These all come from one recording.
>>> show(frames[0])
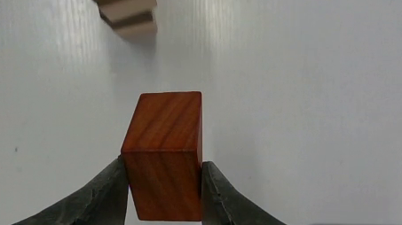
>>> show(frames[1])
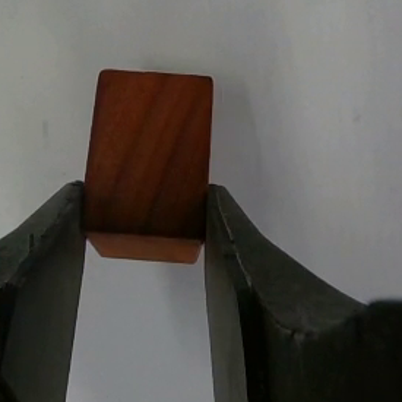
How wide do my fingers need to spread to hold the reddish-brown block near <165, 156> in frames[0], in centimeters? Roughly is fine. About 3 centimeters across.
